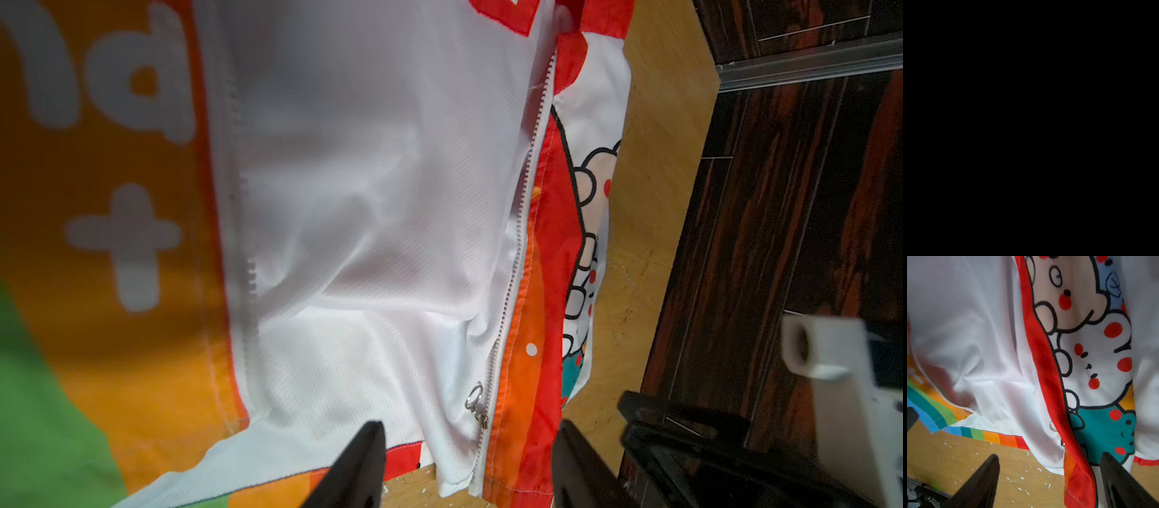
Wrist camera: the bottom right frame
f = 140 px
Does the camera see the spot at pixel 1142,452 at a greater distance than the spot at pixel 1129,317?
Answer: yes
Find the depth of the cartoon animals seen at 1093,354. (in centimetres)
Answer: Maybe 12 centimeters.
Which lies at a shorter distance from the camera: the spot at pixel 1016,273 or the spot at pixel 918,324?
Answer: Pretty sure it's the spot at pixel 1016,273.
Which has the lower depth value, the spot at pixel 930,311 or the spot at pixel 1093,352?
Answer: The spot at pixel 1093,352, I think.
